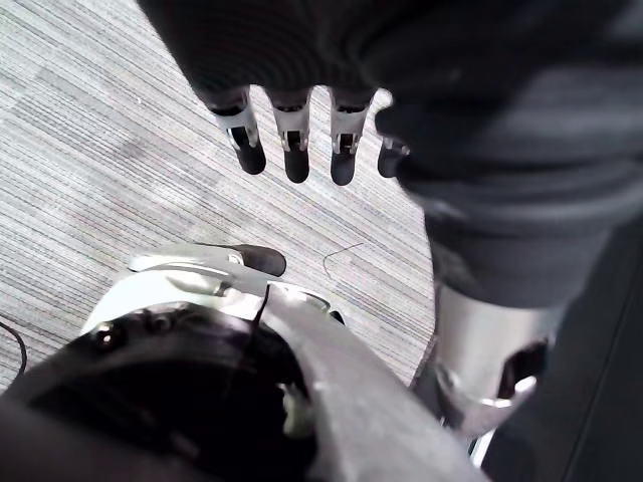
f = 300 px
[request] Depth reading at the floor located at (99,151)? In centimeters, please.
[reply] 51.2 cm.
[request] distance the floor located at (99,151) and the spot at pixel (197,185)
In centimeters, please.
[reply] 15.9 cm.
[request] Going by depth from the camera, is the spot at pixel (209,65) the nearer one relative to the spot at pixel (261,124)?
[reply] Yes.
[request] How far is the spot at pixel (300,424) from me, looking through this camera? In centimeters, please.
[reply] 10.2 cm.
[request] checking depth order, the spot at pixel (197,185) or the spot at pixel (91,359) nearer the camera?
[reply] The spot at pixel (91,359).
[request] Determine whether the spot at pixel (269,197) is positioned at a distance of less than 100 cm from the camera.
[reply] Yes.
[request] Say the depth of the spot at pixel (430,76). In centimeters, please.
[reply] 5.4 cm.
